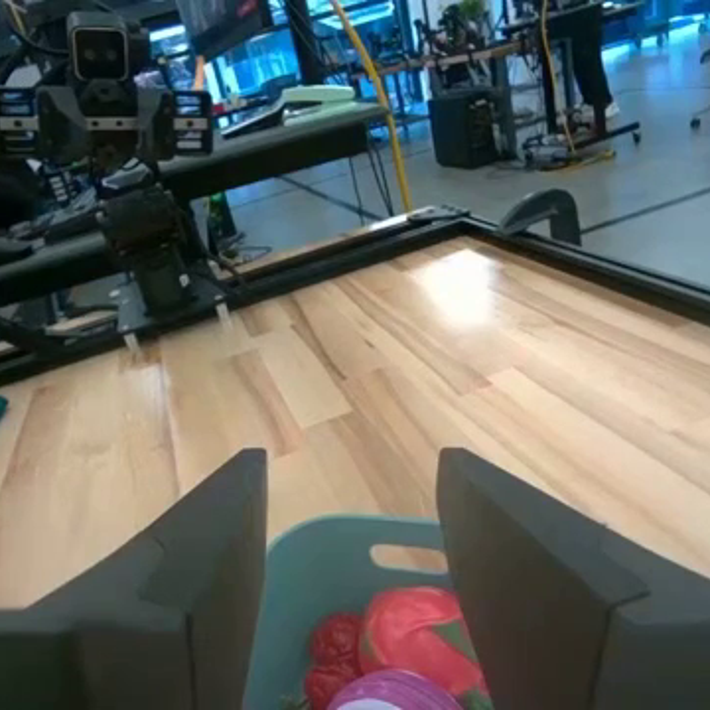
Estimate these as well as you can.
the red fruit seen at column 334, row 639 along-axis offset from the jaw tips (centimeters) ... 11
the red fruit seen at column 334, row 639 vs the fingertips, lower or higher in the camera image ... lower
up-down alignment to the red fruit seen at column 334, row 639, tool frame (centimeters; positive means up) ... -15
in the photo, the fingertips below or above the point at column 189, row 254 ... below
